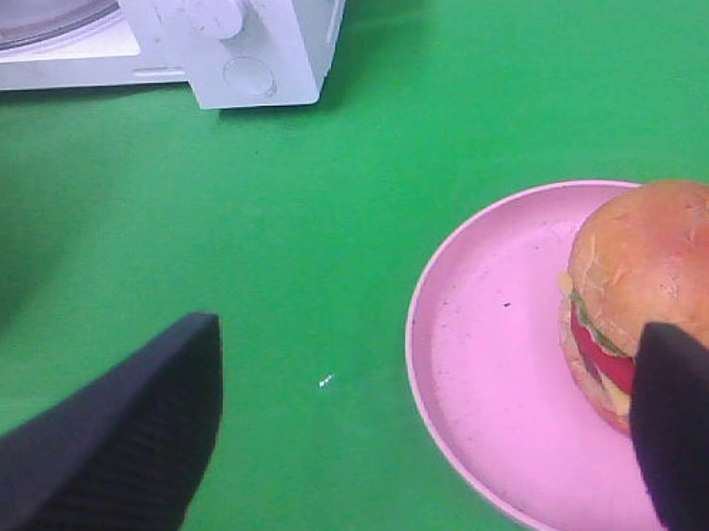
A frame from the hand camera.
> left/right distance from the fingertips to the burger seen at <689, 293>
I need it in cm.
10.0 centimetres to the right or so.
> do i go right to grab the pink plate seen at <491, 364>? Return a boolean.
true
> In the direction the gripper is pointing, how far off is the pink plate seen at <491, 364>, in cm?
About 21.9 centimetres.
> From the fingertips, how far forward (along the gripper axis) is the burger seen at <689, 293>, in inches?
Around 5.3 inches to go.
